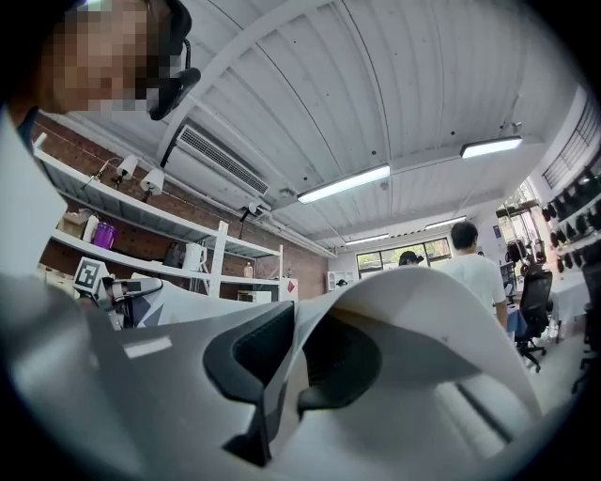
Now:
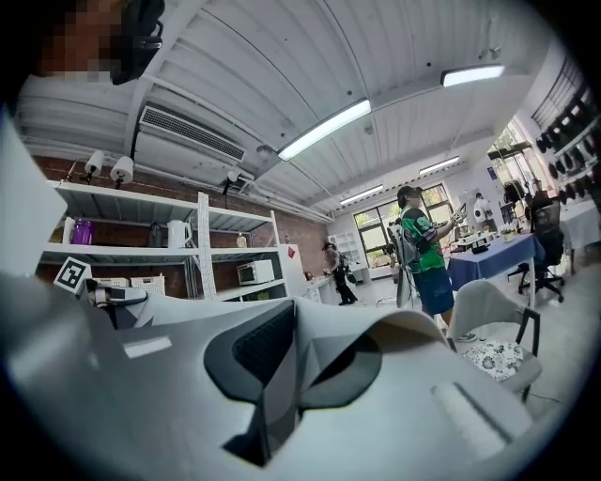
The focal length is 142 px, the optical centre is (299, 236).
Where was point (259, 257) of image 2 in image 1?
[261, 288]
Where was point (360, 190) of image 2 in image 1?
[366, 234]
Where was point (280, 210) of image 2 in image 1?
[288, 241]
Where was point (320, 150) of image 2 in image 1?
[336, 196]
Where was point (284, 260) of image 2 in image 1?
[282, 293]
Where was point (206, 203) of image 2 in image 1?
[225, 232]
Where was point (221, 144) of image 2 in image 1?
[248, 176]
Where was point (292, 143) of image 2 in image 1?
[313, 191]
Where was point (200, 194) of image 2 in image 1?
[221, 223]
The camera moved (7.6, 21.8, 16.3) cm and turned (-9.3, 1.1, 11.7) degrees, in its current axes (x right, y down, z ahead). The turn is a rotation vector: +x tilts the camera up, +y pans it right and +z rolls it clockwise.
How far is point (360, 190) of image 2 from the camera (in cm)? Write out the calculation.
In image 1: (366, 234)
Lens distortion: small
Corrected for the turn = (366, 234) rotated by (9.3, -1.1, -11.7) degrees = (360, 197)
Parallax in y = 197 - 190 = 7 px, too small to triangulate
Depth ≈ 396.8 cm
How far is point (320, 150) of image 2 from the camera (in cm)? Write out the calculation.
In image 1: (336, 196)
Lens distortion: too large to triangulate
Depth ≈ 221.6 cm
